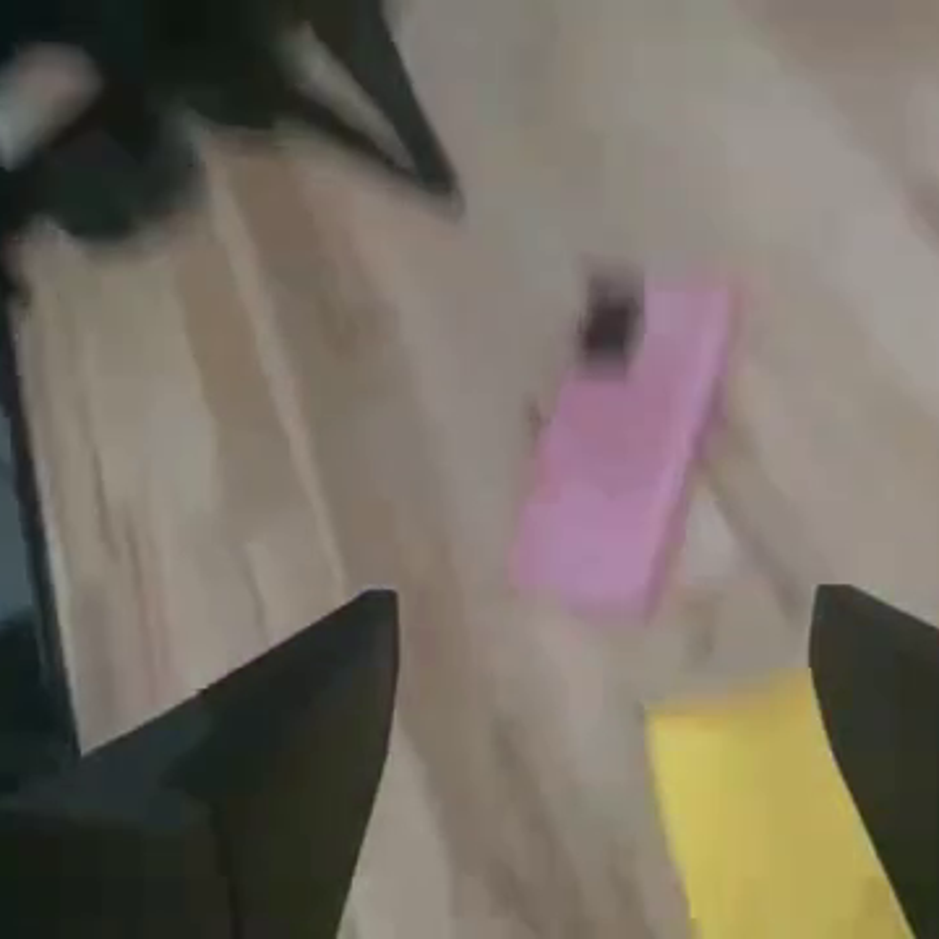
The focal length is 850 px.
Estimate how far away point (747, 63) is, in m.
0.402
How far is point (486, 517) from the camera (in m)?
0.390
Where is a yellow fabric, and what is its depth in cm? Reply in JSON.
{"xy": [770, 849], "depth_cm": 25.7}
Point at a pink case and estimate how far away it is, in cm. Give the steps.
Position in the image: (632, 413)
Edges: (573, 606), (665, 286)
Size in the image = √((665 - 573)² + (606 - 286)²) = 333 px
Real size ≈ 14.8 cm
Distance = focal length × real size / size in the image = 850 × 14.8 / 333 = 37.8 cm
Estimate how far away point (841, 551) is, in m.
0.313
